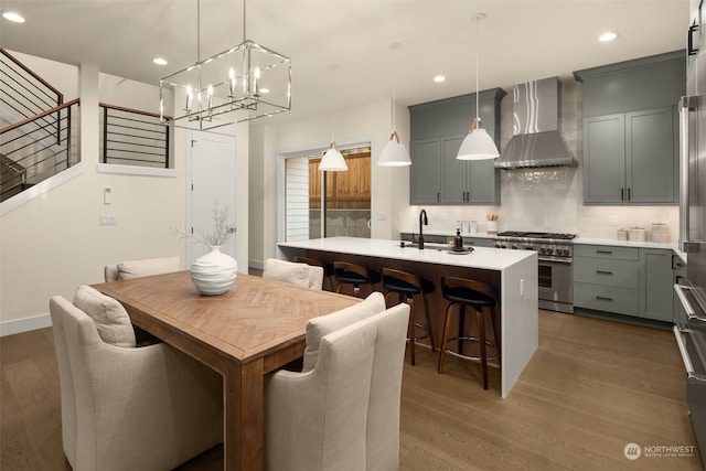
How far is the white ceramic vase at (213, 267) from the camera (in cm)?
223.2
